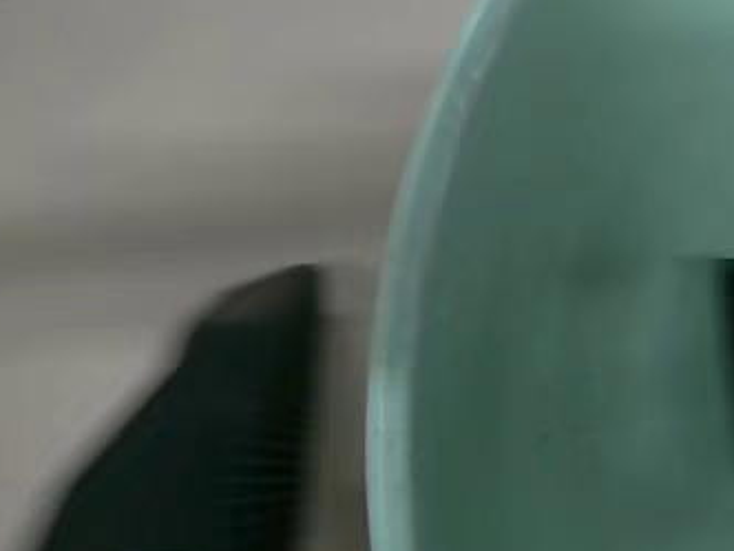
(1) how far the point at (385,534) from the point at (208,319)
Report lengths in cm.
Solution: Approximately 2.4 centimeters.
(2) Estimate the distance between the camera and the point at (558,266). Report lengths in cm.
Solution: Approximately 9.5 centimeters.
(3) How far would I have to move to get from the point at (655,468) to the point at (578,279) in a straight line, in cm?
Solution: Approximately 2.4 centimeters.
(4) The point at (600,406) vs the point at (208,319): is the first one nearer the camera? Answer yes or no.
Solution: No.
